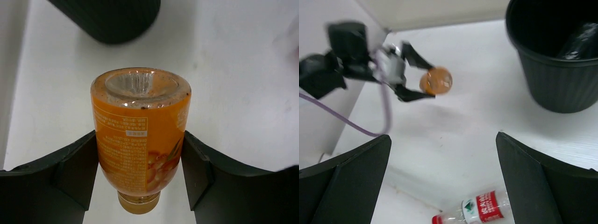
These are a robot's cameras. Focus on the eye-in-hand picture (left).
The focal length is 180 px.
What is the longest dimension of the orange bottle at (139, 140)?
Roughly 12.3 centimetres.

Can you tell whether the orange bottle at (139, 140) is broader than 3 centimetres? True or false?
True.

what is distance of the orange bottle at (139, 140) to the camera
About 10.1 centimetres.

